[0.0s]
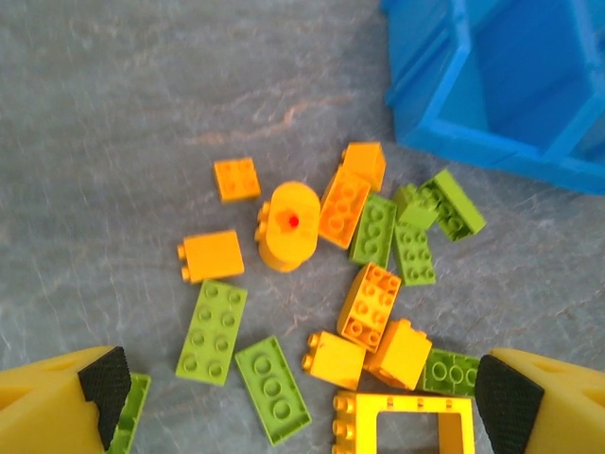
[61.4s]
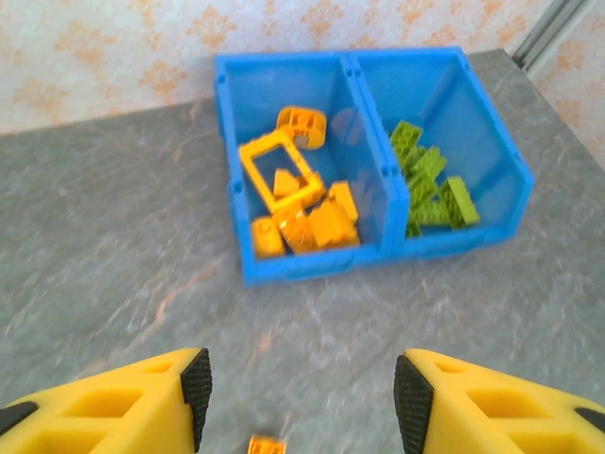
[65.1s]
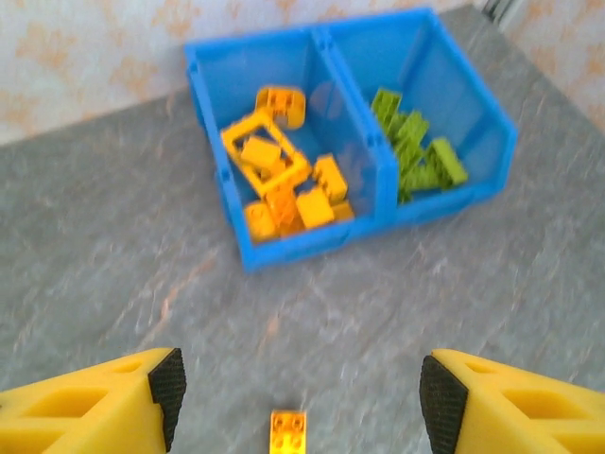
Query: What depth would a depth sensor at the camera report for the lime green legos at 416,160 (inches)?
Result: Approx. 17.8 inches
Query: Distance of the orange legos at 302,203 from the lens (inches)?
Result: Approx. 15.8 inches
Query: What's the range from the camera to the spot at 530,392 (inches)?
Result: Approx. 2.7 inches
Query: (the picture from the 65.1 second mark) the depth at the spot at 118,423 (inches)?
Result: Approx. 2.4 inches
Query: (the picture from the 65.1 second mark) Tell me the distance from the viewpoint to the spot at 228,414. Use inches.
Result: Approx. 13.8 inches
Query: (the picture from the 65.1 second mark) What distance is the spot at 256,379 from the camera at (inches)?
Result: Approx. 14.4 inches
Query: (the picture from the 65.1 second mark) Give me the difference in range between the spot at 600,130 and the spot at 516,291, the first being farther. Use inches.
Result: Approx. 4.7 inches
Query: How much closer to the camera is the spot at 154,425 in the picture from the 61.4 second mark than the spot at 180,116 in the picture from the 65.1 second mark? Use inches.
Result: 16.9 inches
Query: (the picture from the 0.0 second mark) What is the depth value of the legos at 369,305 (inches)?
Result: Approx. 11.4 inches
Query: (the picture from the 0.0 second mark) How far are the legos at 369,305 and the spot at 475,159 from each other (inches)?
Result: Approx. 7.5 inches
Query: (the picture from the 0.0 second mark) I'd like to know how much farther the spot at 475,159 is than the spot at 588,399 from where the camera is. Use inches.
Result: Approx. 11.8 inches
